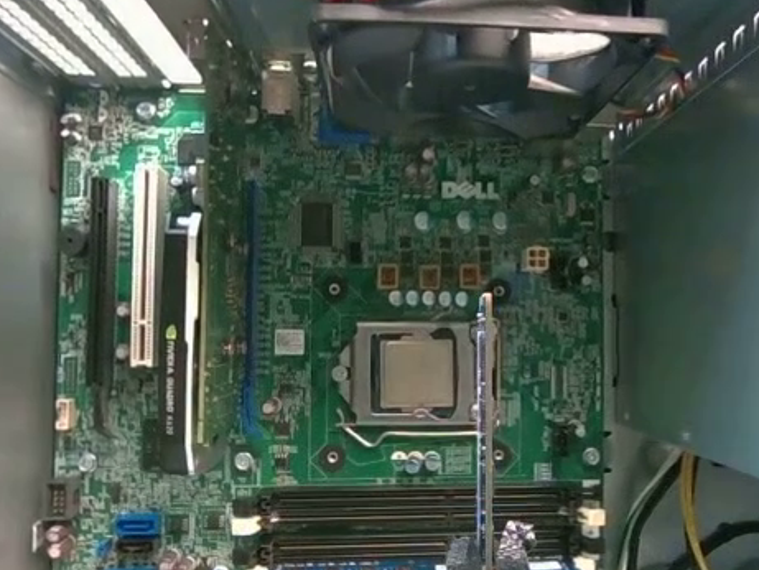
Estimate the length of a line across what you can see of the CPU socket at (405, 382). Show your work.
True size ≈ 4.4 cm
Opposite edges: (405, 323), (405, 422)
Apparent size = 422 - 323 = 99 px
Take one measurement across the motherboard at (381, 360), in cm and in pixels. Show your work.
True size ≈ 24.4 cm
Opposite edges: (58, 347), (602, 370)
Apparent size = sqrt((602 - 58)^2 + (370 - 347)^2) = 544 px
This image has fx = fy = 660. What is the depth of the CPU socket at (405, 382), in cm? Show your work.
Distance = focal length * true size / apparent size = 660 * 4.4 / 99 = 29.3 cm
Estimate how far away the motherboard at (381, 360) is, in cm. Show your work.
Distance = focal length * true size / apparent size = 660 * 24.4 / 544 = 29.6 cm
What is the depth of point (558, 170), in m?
0.31
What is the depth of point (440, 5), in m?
0.16
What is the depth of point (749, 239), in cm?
20.0
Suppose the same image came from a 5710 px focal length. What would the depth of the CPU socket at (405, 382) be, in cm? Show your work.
Distance = focal length * true size / apparent size = 5710 * 4.4 / 99 = 253.8 cm
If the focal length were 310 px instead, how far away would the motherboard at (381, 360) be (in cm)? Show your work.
Distance = focal length * true size / apparent size = 310 * 24.4 / 544 = 13.9 cm
